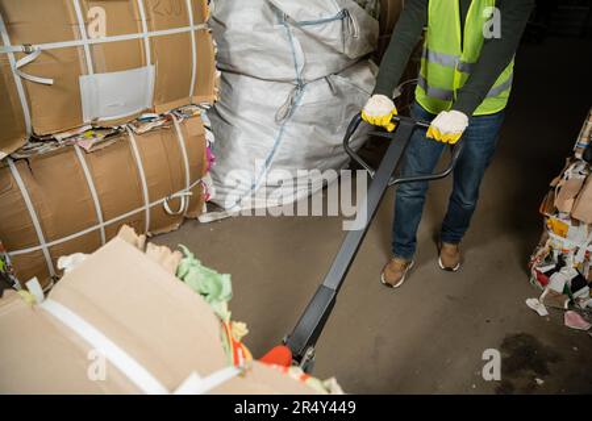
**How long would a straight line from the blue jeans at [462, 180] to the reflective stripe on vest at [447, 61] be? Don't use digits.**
sixty-one centimetres

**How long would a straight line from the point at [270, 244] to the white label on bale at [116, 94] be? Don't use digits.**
one hundred twelve centimetres

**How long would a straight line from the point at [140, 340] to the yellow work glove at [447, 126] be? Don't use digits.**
one hundred thirty-seven centimetres

